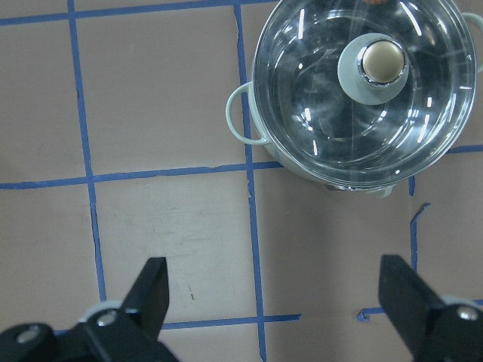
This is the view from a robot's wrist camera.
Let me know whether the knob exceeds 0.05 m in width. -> no
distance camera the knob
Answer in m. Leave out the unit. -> 0.314
